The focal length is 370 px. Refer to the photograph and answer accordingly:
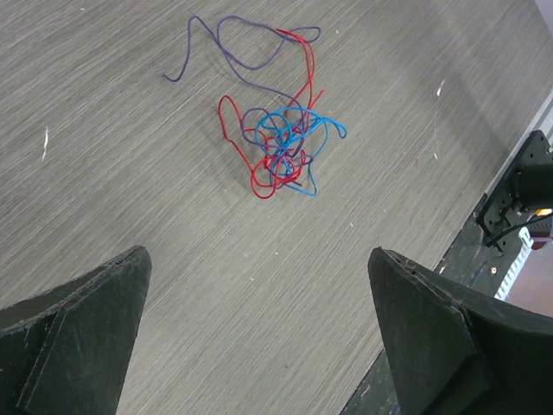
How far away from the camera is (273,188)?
0.364 meters

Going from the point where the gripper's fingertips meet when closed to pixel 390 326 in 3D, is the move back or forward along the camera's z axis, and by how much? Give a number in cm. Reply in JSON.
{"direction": "back", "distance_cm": 2.4}

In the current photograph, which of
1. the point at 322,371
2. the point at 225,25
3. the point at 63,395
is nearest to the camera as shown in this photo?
the point at 63,395

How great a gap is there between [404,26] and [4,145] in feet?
1.445

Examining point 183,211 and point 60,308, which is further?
point 183,211

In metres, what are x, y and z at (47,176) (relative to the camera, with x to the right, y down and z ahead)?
(-0.174, -0.023, 0.279)

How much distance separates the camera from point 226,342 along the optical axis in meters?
0.337

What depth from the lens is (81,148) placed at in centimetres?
29.0

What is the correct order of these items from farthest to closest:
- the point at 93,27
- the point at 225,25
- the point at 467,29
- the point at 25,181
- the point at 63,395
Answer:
the point at 467,29
the point at 225,25
the point at 93,27
the point at 25,181
the point at 63,395

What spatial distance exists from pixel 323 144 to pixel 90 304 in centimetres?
32.5

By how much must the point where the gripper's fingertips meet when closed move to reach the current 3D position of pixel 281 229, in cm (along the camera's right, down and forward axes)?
(0.9, 0.3, 21.8)

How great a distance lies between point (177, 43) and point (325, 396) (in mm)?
369

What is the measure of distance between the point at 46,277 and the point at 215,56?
9.24 inches

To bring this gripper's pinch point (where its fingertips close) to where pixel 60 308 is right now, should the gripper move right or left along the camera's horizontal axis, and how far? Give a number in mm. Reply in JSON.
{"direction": "left", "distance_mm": 44}

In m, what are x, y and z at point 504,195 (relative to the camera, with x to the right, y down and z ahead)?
(0.314, -0.016, 0.516)

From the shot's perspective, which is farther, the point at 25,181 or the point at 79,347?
the point at 25,181

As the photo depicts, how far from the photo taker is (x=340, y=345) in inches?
15.46

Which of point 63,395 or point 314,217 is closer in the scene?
point 63,395

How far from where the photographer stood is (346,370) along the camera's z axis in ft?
1.296

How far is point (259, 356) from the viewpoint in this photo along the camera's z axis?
1.151ft

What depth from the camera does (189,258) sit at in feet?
1.066

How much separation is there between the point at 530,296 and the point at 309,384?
0.381m

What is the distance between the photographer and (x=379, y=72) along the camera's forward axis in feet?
1.428

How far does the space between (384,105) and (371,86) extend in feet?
0.092

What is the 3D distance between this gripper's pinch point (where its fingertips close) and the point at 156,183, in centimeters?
19.6

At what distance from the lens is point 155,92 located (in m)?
0.318

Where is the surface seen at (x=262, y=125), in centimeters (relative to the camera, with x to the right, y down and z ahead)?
(-1.4, -7.8, 35.6)
